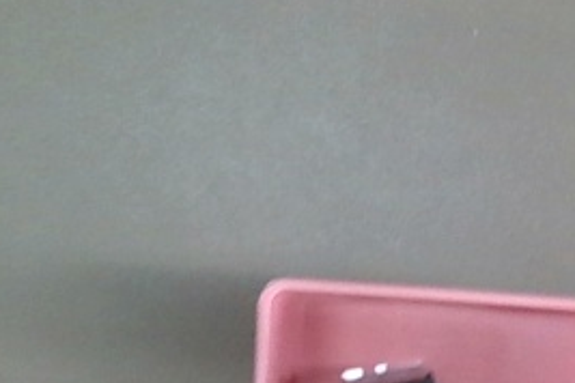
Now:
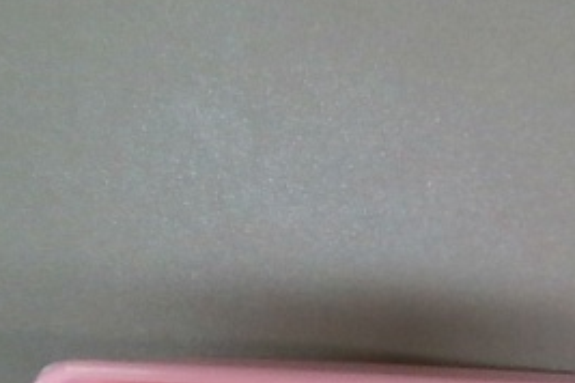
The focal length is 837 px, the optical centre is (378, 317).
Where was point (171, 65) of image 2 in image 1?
[307, 91]
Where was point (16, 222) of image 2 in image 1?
[199, 195]
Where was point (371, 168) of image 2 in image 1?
[439, 164]
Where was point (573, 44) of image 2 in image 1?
out of view
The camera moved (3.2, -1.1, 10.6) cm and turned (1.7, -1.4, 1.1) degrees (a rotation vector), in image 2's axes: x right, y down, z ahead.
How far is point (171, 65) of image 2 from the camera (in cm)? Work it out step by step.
Same point in image 1: (307, 91)
Lens distortion: small
Corrected for the turn = (307, 91) rotated by (-1.7, 1.4, -1.1) degrees = (324, 119)
Disparity in x = 324 - 171 = 153 px
Pixels from centre = 324 - 378 = -54 px
Depth = (focal length * move right - pixels from centre * move ahead) / disparity = (837 * 3.2 - (-54) * 10.6) / 153 = (2678.4 - (-572.4)) / 153 = 3250.8 / 153 = 21.2 cm
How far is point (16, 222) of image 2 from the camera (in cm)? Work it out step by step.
Same point in image 1: (199, 195)
Lens distortion: small
Corrected for the turn = (199, 195) rotated by (-1.7, 1.4, -1.1) degrees = (219, 224)
Disparity in x = 219 - 16 = 203 px
Pixels from centre = 219 - 378 = -159 px
Depth = (focal length * move right - pixels from centre * move ahead) / disparity = (837 * 3.2 - (-159) * 10.6) / 203 = (2678.4 - (-1685.4)) / 203 = 4363.8 / 203 = 21.5 cm
